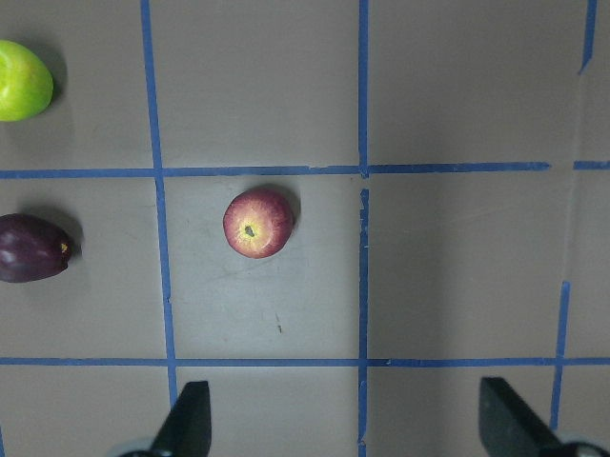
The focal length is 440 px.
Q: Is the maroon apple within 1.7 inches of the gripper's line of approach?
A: No
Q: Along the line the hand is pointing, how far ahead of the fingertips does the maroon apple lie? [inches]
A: 12.0 inches
